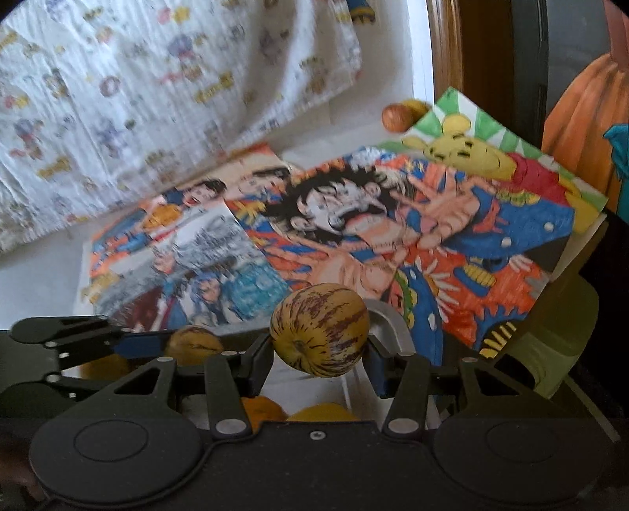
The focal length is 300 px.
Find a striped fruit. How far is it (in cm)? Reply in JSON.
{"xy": [319, 327], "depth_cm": 11.4}
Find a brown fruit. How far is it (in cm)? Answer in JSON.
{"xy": [398, 118], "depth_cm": 49.8}
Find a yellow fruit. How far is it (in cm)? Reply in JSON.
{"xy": [328, 412], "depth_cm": 14.4}
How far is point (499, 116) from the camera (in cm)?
52.5
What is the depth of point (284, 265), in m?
0.299
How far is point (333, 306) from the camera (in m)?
0.119
